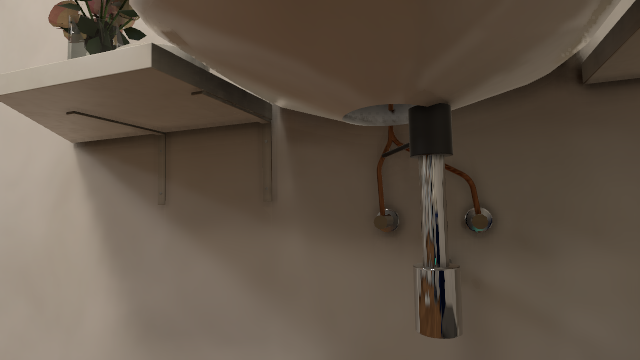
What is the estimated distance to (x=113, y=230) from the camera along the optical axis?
1.033 metres

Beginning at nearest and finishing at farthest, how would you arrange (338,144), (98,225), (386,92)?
(386,92) → (338,144) → (98,225)

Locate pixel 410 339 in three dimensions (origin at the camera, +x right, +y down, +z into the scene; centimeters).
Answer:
(17.7, 31.3, 73.9)

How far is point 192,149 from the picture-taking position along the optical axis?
0.953 meters

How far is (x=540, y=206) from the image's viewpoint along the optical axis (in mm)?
673

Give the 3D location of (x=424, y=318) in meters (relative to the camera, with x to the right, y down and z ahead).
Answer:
(0.140, 0.186, 0.506)

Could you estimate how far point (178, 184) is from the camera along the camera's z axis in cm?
96.3

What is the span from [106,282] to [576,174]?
113.3 cm

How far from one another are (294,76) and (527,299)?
0.562 m

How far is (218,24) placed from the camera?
0.442 m

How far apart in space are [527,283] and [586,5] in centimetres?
46.8

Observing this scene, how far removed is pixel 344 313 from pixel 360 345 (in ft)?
0.229

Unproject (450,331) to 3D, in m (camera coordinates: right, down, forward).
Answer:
(0.171, 0.199, 0.494)

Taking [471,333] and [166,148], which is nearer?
[471,333]

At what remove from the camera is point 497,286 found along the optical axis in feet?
2.265

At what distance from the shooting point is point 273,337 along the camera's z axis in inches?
33.23

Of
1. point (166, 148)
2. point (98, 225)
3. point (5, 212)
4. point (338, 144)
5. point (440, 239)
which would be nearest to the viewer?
point (440, 239)

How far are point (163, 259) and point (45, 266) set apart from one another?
0.446 meters

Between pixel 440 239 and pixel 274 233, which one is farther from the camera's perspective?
pixel 274 233

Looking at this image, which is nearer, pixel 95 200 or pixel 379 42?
pixel 379 42

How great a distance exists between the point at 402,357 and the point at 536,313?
259 millimetres

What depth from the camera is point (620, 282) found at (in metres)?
0.626

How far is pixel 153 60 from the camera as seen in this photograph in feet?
1.771
